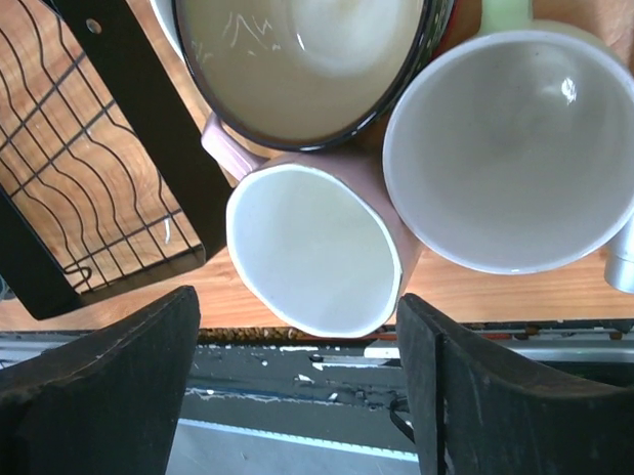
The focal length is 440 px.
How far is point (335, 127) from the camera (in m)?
0.17
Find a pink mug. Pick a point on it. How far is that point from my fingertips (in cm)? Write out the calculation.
Where the fingertips would meet: pixel (295, 296), depth ≈ 14.9 cm
Pink mug: pixel (325, 248), depth ≈ 19.8 cm
Forward = object depth − fingertip depth = 19.8 − 14.9 = 4.9 cm
Right of the fingertips ≈ 1.1 cm
Down from the fingertips ≈ -1.6 cm
Total distance = √(forward² + right² + down²) = √(4.9² + 1.1² + (-1.6)²) = 5.3 cm
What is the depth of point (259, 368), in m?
0.44
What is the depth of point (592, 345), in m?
0.27
